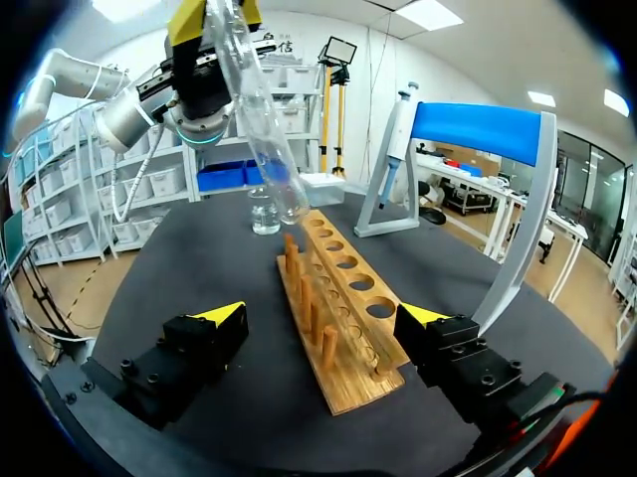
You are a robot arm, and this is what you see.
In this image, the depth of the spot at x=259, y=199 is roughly 0.379 m.
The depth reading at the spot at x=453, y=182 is 2.786 m.
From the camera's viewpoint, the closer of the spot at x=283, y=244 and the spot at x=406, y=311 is the spot at x=406, y=311.
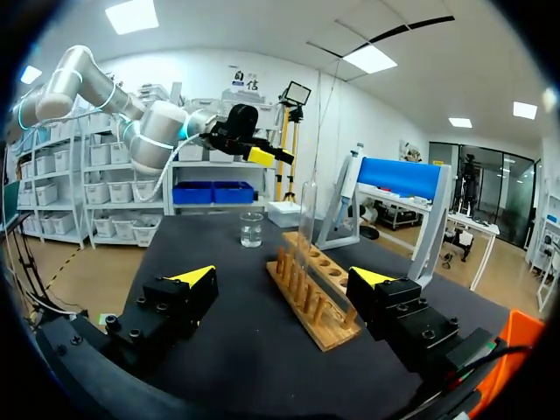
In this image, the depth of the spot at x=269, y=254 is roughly 0.467 m.
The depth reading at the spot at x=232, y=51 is 1.871 m.
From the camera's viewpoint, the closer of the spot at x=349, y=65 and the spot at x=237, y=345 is the spot at x=237, y=345.
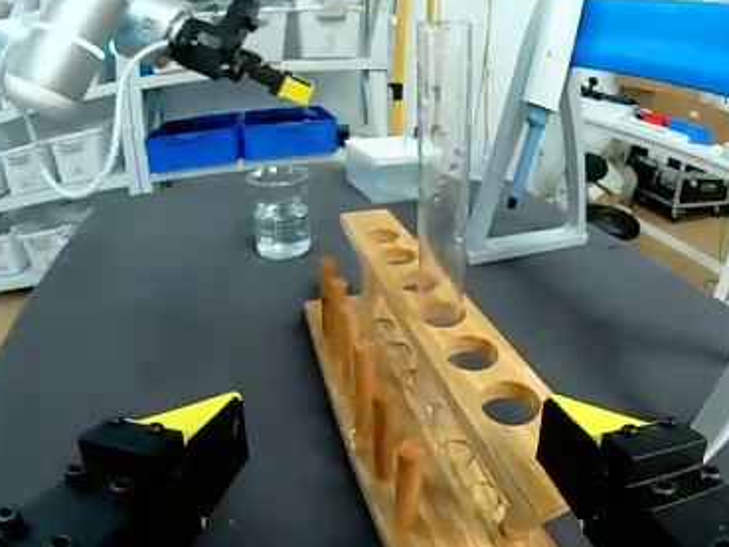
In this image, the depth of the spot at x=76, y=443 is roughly 0.204 m.
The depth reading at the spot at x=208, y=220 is 0.526 m.
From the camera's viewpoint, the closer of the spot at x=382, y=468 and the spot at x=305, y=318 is the spot at x=382, y=468.
